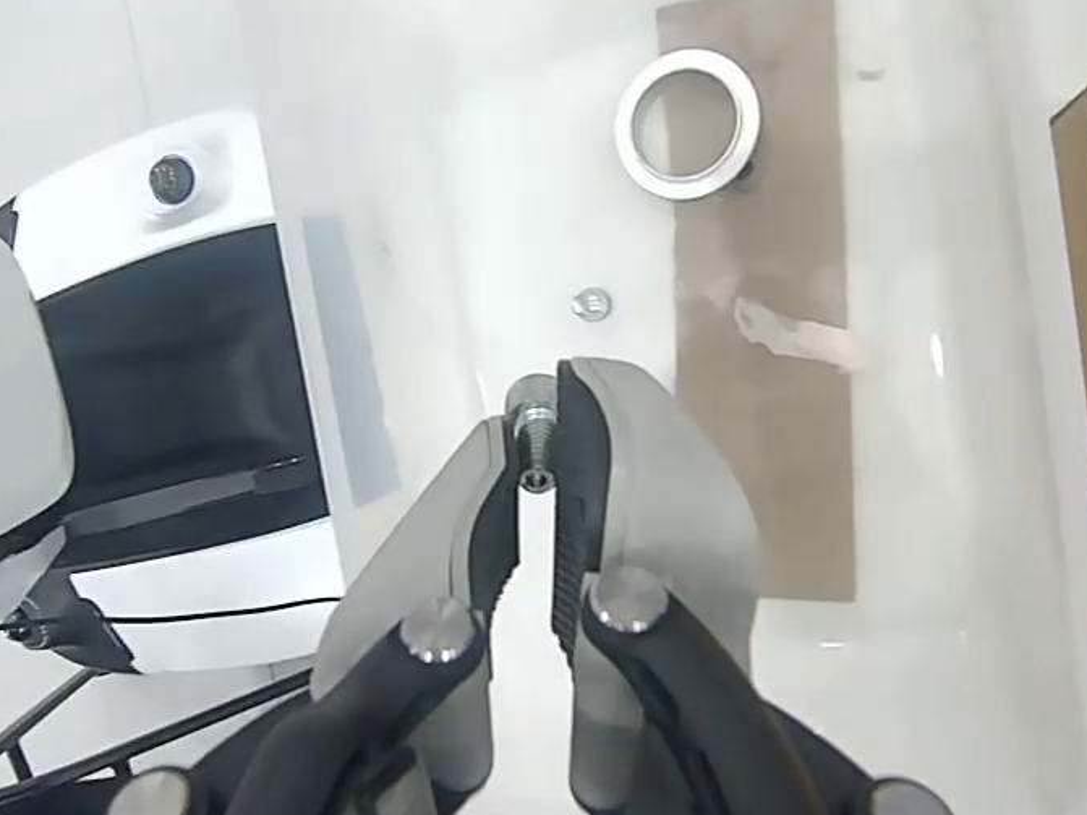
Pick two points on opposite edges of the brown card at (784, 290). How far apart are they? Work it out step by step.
Real size ≈ 5.7 cm
Endpoints: (675, 296), (845, 287)
Size in the image = √((845 - 675)² + (296 - 287)²) = 170 px
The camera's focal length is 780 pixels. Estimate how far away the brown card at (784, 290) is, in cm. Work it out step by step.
Depth = focal length · real size / size in the image = 780 · 5.7 / 170 = 26.2 cm
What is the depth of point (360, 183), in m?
0.256
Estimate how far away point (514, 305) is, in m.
0.305
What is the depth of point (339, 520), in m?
0.233
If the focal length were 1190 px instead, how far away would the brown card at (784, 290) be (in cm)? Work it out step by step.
Depth = focal length · real size / size in the image = 1190 · 5.7 / 170 = 39.9 cm
